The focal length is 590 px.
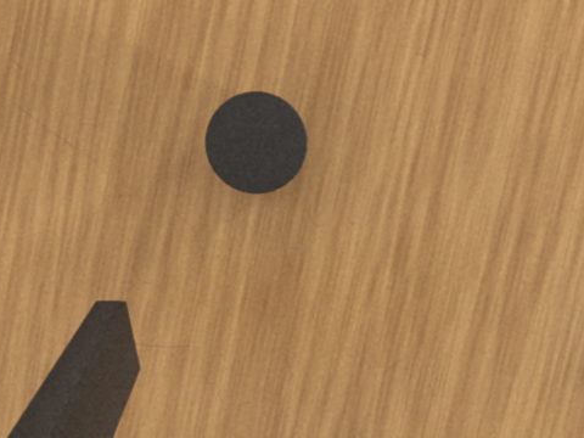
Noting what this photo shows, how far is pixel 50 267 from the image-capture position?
0.193 m

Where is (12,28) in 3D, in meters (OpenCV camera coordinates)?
(-0.087, -0.059, 0.187)

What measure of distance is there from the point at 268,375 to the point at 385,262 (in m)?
0.054

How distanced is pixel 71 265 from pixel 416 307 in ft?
0.370

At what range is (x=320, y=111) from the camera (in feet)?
0.617

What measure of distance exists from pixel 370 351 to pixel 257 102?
0.096m

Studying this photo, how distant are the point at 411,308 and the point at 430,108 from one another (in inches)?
2.56

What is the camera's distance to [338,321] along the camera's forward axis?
0.634 ft

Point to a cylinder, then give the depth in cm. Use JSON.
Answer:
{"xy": [256, 142], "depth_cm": 14.0}

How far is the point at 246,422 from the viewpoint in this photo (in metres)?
0.196

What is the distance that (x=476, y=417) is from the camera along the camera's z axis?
19.5 centimetres

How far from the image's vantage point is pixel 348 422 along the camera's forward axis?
19.6 cm

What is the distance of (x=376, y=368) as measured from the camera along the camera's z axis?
0.194 meters

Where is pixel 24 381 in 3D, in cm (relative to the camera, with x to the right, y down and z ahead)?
(-8.7, 5.3, 19.6)

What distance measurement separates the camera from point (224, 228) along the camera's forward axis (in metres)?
0.191
